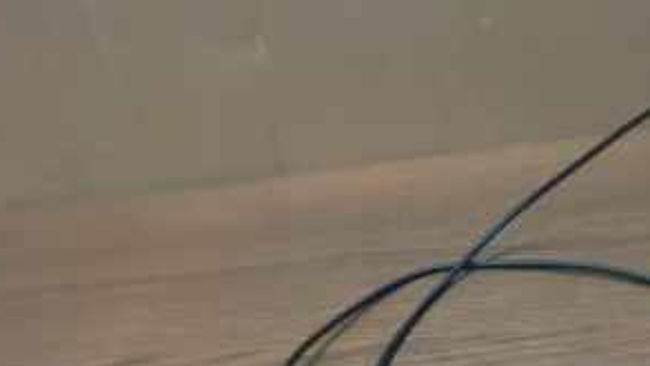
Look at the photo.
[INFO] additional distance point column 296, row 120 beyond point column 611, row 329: 0.265 meters.
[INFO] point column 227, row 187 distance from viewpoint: 0.666 meters.
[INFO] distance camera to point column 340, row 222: 0.558 meters.
